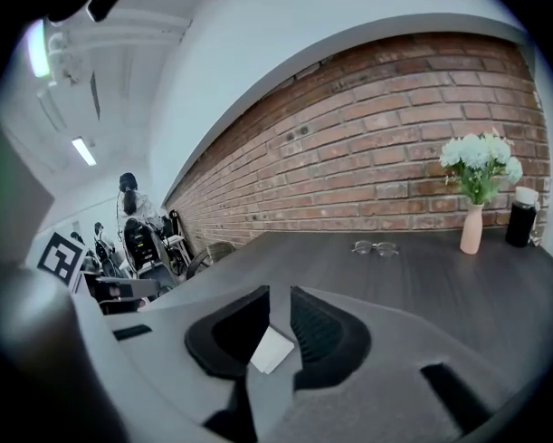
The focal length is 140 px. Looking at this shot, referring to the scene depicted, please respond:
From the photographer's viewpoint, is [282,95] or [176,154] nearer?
[282,95]

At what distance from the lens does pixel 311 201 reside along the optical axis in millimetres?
585

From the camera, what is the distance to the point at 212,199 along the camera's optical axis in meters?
1.18

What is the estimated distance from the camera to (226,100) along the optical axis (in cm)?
49.4

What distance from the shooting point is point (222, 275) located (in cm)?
46.5

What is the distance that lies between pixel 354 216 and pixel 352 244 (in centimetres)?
12.2

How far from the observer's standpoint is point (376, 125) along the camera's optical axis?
330 mm

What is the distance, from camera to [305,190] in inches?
23.09

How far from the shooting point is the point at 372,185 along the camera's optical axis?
1.350 feet

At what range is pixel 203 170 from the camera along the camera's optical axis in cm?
111.5

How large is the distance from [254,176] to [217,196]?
50.8cm

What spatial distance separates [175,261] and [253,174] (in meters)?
2.62

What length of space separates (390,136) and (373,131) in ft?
0.19

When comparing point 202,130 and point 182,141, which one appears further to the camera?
point 182,141

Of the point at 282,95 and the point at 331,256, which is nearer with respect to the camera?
the point at 331,256

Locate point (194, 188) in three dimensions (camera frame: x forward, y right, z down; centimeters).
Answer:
(138.7, -92.8, -36.5)

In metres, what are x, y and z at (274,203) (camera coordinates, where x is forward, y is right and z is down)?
(0.725, -0.010, -0.097)

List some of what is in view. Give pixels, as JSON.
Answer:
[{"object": "case", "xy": [271, 351]}, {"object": "dark bottle", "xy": [522, 217]}]
